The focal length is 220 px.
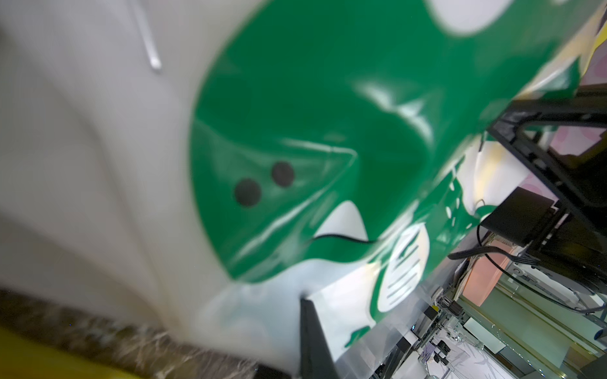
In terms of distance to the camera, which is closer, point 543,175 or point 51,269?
point 51,269

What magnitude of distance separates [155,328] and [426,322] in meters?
0.814

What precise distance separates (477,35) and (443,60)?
0.51 inches

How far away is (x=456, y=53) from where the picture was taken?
63 mm

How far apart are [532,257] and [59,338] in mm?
379

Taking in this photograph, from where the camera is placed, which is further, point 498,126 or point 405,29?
point 498,126

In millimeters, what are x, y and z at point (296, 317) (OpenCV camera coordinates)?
(-4, 62, 113)

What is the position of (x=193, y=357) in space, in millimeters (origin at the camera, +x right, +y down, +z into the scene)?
(-51, 72, 99)

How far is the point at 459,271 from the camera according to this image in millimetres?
657

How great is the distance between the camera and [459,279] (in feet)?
2.141

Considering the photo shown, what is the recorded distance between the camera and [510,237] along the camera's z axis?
26.9cm

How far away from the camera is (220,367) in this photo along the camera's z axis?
0.118 metres

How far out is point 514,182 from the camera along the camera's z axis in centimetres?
14.9

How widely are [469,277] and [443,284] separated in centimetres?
11.2

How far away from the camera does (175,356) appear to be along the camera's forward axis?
3.58 inches

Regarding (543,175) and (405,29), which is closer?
(405,29)

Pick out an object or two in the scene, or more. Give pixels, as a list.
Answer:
- raincoat [295,129]

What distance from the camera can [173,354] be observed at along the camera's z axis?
90mm
